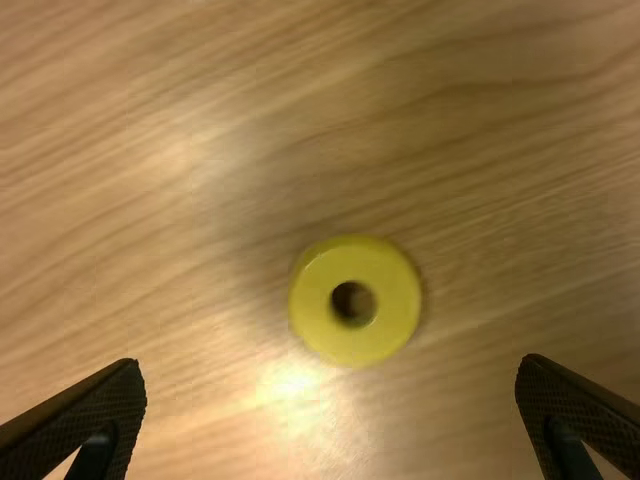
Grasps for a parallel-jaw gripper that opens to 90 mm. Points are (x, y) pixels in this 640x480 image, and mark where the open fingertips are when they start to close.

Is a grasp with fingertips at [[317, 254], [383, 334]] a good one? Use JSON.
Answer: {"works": false, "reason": "too_narrow"}

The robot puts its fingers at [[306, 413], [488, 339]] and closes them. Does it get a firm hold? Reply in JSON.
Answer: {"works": false, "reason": "misses"}

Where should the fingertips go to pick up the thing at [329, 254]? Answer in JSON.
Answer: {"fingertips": [[264, 297], [445, 286]]}

